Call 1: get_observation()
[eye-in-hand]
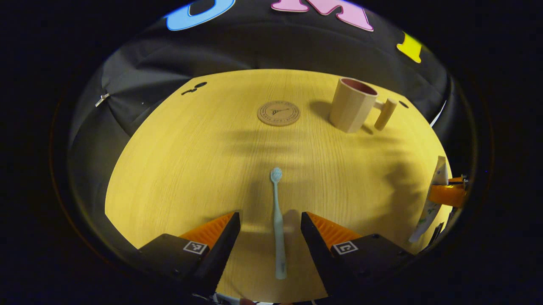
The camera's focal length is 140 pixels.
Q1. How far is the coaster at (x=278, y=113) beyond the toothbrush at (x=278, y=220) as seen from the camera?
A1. 12.3 cm

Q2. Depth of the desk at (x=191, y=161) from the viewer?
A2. 21.6 cm

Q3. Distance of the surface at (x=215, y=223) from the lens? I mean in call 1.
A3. 11.2 cm

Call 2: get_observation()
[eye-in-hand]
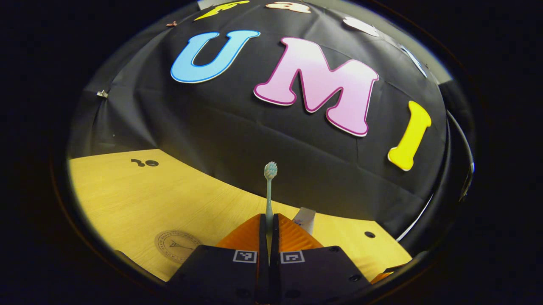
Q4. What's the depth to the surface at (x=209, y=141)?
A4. 41.0 cm

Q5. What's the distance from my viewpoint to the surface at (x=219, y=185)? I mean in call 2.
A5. 42.7 cm

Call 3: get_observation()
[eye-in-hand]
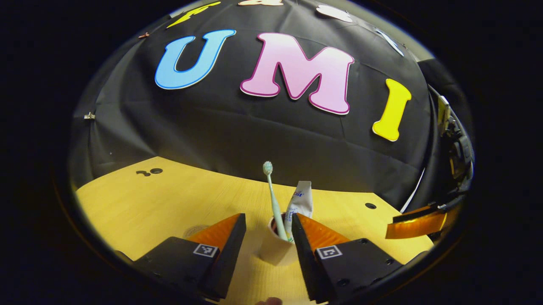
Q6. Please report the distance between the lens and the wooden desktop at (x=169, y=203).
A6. 24.9 cm

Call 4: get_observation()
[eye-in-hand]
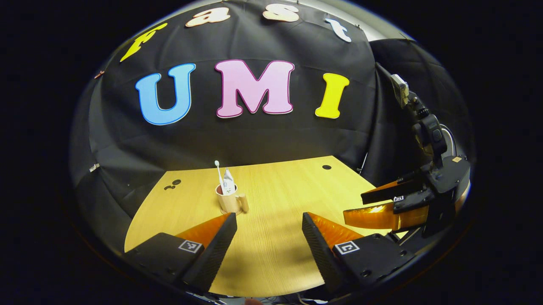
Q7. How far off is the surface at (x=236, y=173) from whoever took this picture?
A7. 68.8 cm

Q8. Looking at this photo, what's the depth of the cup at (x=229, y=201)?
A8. 41.1 cm

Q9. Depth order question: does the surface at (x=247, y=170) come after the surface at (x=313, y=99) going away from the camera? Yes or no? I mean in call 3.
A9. yes

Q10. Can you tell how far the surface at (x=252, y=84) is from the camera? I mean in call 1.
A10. 38.3 cm

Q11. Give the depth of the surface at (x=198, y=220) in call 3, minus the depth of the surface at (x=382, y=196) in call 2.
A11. -15.3 cm

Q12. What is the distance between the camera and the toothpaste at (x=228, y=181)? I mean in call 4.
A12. 44.4 cm

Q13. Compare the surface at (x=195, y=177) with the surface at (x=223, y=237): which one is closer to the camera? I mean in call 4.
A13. the surface at (x=223, y=237)

